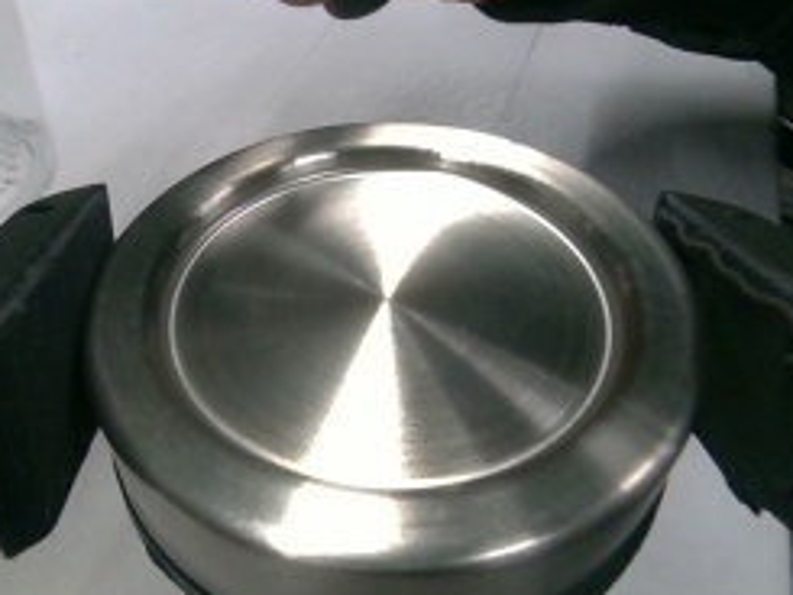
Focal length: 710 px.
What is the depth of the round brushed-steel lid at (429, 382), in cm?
8.3
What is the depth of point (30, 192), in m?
0.25
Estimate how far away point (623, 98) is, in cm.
30.3
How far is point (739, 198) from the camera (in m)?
0.26
